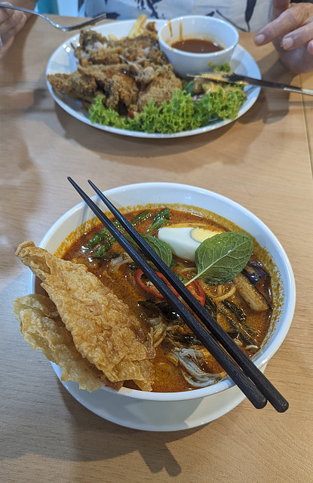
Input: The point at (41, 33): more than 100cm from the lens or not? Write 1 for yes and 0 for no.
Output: 0
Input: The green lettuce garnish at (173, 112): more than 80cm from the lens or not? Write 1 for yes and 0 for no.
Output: 0
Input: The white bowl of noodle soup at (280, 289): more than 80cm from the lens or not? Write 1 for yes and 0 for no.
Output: 0
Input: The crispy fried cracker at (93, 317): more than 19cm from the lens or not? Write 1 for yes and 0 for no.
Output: 1
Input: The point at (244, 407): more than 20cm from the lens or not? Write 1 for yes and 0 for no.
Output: 1
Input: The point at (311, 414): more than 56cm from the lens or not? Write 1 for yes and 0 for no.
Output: 0
